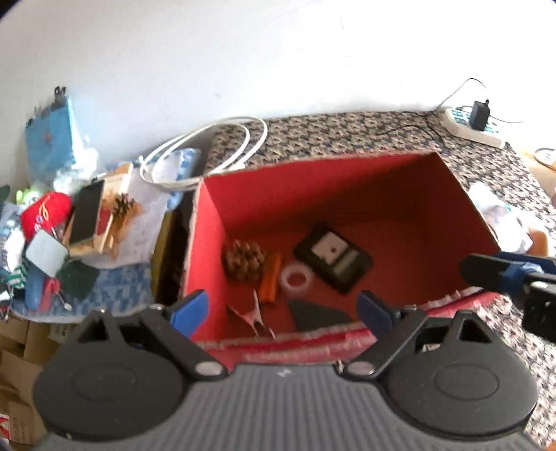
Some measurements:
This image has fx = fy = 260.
the tape roll @ (296, 268) measured width - 40 mm
viewer distance to the tape roll @ (296, 268) - 323 mm
the grey metal plate @ (261, 407) z-depth - 46 mm
